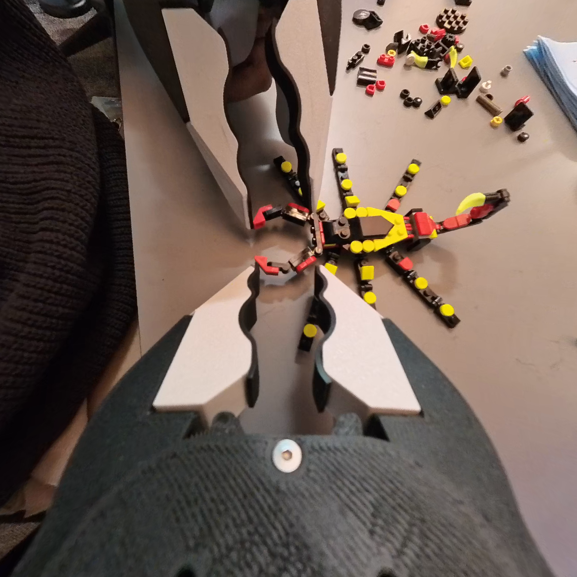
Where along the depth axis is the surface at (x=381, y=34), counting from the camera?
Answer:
about 23.8 cm
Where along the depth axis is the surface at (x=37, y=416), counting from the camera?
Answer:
about 14.9 cm
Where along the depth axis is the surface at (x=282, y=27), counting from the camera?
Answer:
about 11.7 cm
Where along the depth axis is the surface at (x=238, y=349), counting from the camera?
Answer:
about 7.9 cm
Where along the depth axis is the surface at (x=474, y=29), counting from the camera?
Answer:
about 25.0 cm
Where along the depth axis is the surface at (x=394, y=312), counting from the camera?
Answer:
about 16.8 cm
